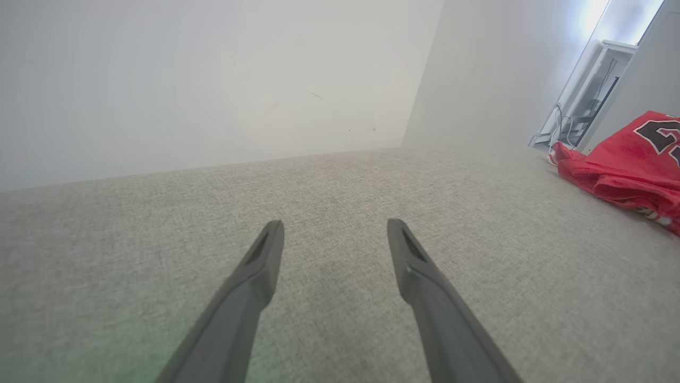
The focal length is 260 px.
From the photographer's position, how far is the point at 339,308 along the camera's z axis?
0.110m

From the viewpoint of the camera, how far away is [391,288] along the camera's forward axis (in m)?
0.121

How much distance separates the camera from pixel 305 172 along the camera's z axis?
8.18 inches

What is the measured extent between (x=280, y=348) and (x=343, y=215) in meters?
0.082

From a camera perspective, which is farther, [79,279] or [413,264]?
[79,279]

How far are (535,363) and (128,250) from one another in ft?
0.614

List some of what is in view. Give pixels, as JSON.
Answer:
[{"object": "garment", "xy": [632, 159]}, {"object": "white wall", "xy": [212, 80]}]

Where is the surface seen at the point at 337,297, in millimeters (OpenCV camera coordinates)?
(-1, 50, 114)

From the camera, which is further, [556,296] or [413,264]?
[556,296]

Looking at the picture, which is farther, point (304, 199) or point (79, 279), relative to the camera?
point (304, 199)

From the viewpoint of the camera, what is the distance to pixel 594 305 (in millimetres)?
124

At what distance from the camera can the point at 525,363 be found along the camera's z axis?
9.8 cm

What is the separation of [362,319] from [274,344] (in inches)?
1.38

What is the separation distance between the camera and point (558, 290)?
0.129 meters

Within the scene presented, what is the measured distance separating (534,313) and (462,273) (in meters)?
0.034

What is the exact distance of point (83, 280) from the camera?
11.0 centimetres

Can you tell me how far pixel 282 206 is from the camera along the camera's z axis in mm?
165

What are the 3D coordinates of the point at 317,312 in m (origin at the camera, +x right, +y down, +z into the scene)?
(-0.009, 0.053, 0.108)
